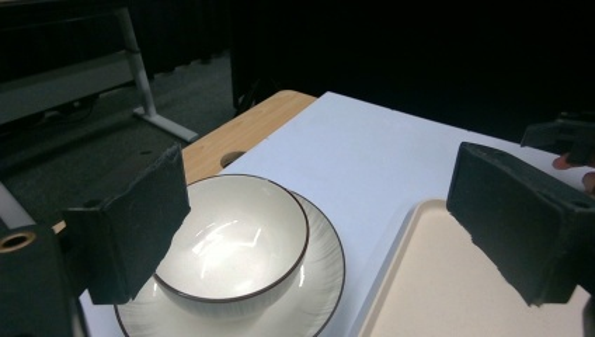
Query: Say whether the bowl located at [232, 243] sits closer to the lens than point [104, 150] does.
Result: yes
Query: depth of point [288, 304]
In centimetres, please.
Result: Maybe 24.2 cm.
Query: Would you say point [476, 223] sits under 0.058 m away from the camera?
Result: no
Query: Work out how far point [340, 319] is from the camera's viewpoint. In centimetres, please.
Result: I'd estimate 24.2 cm.
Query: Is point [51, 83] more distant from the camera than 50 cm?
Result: yes
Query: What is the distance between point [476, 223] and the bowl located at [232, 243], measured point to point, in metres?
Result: Roughly 0.225 m in a straight line.
